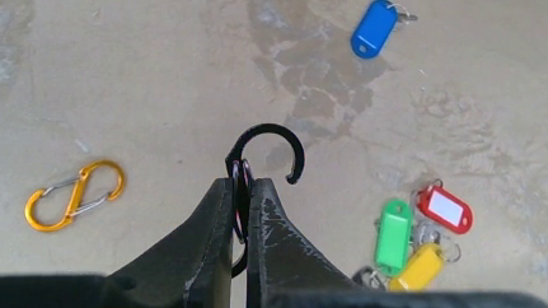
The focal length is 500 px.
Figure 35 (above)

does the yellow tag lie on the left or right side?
Right
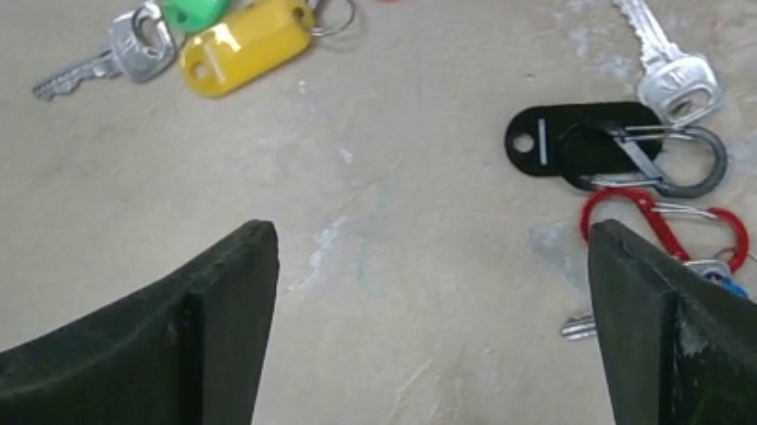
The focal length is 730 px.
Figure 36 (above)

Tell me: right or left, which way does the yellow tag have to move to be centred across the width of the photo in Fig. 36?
Right
